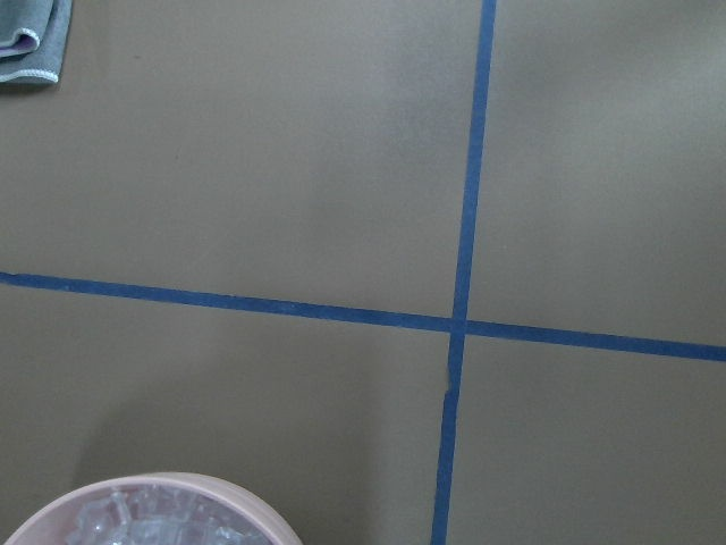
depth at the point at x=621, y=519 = 13.6 in
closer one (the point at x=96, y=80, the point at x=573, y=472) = the point at x=573, y=472
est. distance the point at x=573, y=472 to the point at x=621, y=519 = 1.6 in
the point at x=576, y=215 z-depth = 14.4 in
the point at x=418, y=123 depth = 15.0 in
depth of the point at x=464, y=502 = 13.9 in
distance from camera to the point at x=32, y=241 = 15.6 in
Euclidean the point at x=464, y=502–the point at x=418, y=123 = 10.5 in
